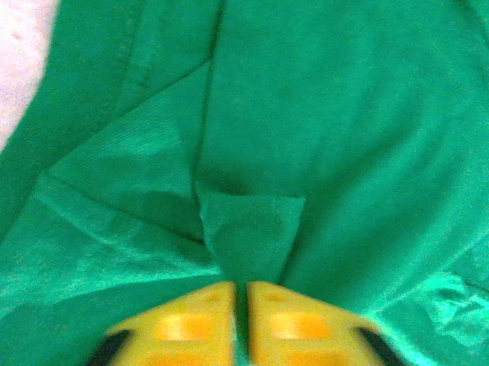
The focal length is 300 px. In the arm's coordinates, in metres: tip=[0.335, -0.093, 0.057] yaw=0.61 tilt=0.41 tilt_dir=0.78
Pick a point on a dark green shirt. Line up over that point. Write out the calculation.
Dark green shirt: at (344, 114)
Going straight down, the gripper lands at: (219, 259)
Offset right in the image ≈ 0.058 m
Offset up in the image ≈ 0.047 m
Image right, in the arm's axes = (cos(yaw), sin(yaw)) = (cos(0.61), sin(0.61)) = (0.820, 0.573)
Image up, in the arm's axes = (-sin(yaw), cos(yaw)) = (-0.573, 0.820)
Move = offset right × image right + offset up × image up = 0.058 × (0.820, 0.573) + 0.047 × (-0.573, 0.820) = (0.021, 0.072) m
New position = tip + move = (0.335, -0.093) + (0.021, 0.072) = (0.356, -0.021) m
Distance to move = √(0.021² + 0.072²) = 0.075 m
Lined up before the move (within 0.02 m)? 0.075 ≥ 0.02, so no
